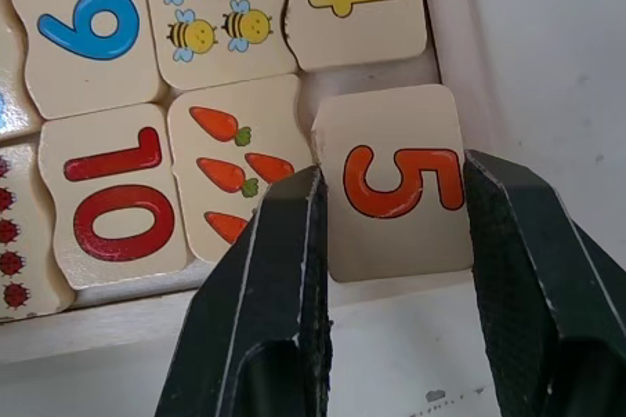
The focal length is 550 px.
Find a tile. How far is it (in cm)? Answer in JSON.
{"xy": [389, 145], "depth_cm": 9.9}
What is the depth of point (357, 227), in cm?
9.6
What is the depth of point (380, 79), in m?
0.111
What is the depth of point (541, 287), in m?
0.064
